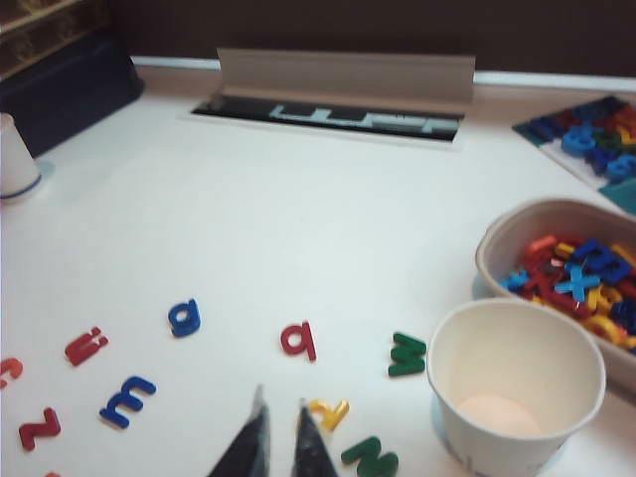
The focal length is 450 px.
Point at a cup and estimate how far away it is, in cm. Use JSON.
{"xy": [517, 388], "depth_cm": 26.0}
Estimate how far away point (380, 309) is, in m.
0.341
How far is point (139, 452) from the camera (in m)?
0.287
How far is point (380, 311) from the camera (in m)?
0.341
